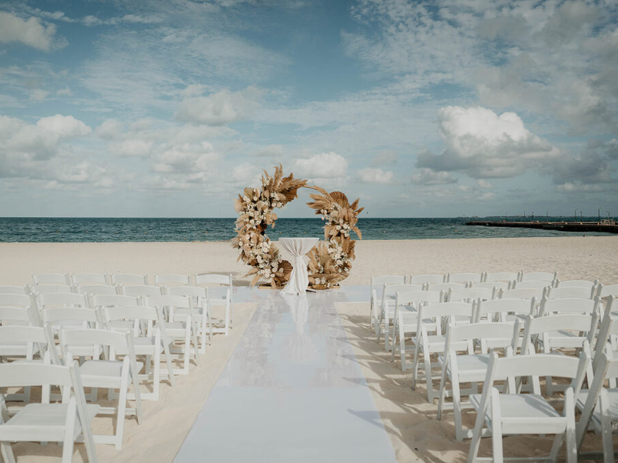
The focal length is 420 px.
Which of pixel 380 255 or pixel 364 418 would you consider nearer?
pixel 364 418

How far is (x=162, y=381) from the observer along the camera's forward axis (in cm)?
471

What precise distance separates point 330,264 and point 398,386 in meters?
6.23

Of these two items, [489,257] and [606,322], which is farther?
[489,257]

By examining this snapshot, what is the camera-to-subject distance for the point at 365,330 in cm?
694

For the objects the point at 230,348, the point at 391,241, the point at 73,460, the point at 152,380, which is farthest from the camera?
the point at 391,241

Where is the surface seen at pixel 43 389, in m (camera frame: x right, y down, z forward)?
(-2.16, 1.29, 3.35)

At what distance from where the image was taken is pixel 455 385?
325 cm

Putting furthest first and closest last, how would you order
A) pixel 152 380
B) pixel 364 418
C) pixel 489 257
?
1. pixel 489 257
2. pixel 152 380
3. pixel 364 418

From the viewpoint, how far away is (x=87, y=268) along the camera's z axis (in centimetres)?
1588

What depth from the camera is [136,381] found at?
11.9 feet

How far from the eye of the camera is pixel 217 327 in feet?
23.3

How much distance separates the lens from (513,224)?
7913 centimetres

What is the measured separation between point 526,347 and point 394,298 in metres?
3.80

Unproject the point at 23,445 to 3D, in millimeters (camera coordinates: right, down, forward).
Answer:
(-2299, 1720, 3307)

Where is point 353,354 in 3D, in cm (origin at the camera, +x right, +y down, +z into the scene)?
(58, 160, 551)

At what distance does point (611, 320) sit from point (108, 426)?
14.0 feet

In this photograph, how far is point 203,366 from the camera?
5191 mm

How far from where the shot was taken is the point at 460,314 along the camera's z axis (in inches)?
161

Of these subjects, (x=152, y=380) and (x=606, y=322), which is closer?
(x=606, y=322)

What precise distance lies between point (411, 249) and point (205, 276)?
21.0 metres

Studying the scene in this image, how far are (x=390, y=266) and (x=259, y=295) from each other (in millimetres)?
7781

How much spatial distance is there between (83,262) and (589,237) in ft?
122
